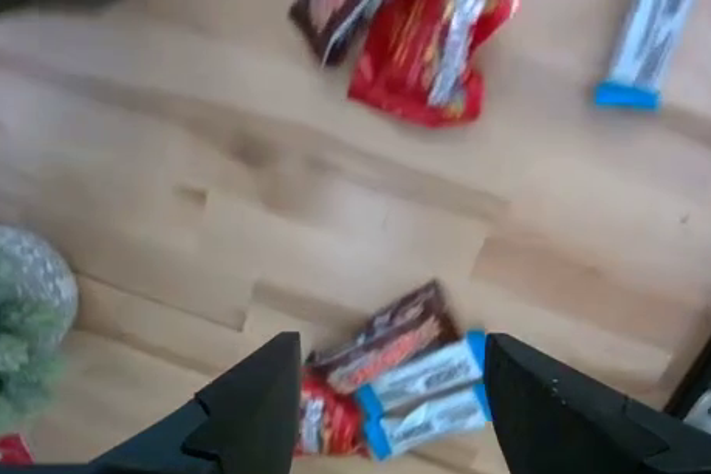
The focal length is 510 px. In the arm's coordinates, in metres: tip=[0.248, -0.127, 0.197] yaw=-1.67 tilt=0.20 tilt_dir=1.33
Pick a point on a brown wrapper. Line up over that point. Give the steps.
Brown wrapper: pixel (411, 327)
Where the gripper would land: (444, 196)
Offset right in the image ~ -0.016 m
Offset up in the image ~ -0.076 m
Image right, in the arm's axes = (cos(yaw), sin(yaw)) = (cos(-1.67), sin(-1.67)) = (-0.099, -0.995)
Image up, in the arm's axes = (-sin(yaw), cos(yaw)) = (0.995, -0.099)
Move = offset right * image right + offset up * image up = -0.016 * (-0.099, -0.995) + (-0.076) * (0.995, -0.099) = (-0.074, 0.023) m
New position = tip + move = (0.248, -0.127) + (-0.074, 0.023) = (0.174, -0.104) m
Distance to move = sqrt((-0.074)**2 + 0.023**2) = 0.077 m
Already lined up (within 0.02 m)? 0.077 >= 0.02, so no
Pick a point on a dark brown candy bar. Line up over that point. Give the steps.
Dark brown candy bar: pixel (321, 24)
Where the gripper would land: (444, 196)
Offset right in the image ~ -0.066 m
Offset up in the image ~ 0.092 m
Image right, in the arm's axes = (cos(yaw), sin(yaw)) = (cos(-1.67), sin(-1.67)) = (-0.099, -0.995)
Image up, in the arm's axes = (-sin(yaw), cos(yaw)) = (0.995, -0.099)
Move = offset right * image right + offset up * image up = -0.066 * (-0.099, -0.995) + 0.092 * (0.995, -0.099) = (0.098, 0.057) m
New position = tip + move = (0.248, -0.127) + (0.098, 0.057) = (0.346, -0.070) m
Distance to move = sqrt(0.098**2 + 0.057**2) = 0.113 m
Already lined up (within 0.02 m)? 0.113 >= 0.02, so no
